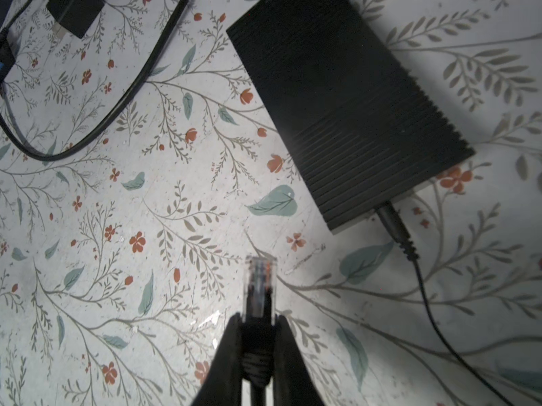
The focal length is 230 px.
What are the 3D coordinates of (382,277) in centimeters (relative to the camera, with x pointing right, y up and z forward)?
(5.8, -3.7, 12.5)

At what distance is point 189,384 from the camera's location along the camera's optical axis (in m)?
0.152

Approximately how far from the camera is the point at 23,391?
20.5 centimetres

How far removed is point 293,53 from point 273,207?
3.38 inches

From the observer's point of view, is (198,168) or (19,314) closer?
(198,168)

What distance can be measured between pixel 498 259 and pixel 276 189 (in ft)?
0.371

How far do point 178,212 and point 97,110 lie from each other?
0.511 feet

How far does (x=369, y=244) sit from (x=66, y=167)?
0.295 meters

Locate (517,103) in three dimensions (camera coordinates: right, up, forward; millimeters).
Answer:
(119, 46, 117)

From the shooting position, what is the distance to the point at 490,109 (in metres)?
0.120

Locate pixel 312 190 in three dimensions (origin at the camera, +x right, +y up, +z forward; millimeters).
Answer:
(20, 6, 116)

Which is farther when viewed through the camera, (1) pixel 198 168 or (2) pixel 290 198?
(1) pixel 198 168

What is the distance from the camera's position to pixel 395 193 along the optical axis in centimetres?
10.5

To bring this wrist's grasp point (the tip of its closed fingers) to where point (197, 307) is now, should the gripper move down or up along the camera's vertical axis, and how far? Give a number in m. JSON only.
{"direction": "down", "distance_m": 0.020}

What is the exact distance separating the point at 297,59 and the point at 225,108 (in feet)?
0.222

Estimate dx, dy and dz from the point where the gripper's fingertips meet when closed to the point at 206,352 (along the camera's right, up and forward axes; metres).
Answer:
(-0.037, -0.044, 0.056)

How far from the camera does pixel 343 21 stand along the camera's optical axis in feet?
0.403

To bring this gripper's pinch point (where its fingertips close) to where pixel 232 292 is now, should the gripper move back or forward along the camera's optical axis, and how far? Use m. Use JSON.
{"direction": "forward", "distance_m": 0.056}

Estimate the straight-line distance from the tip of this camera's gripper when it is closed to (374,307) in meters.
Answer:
0.067

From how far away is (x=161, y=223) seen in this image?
17.8 cm

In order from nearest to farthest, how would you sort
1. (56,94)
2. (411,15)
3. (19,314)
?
1. (411,15)
2. (19,314)
3. (56,94)

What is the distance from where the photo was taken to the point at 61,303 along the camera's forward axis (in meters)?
0.204

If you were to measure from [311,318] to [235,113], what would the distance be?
0.455ft

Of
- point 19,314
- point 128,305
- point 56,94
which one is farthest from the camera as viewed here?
point 56,94

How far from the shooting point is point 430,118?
0.104 meters

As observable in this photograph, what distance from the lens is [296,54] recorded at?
130 mm
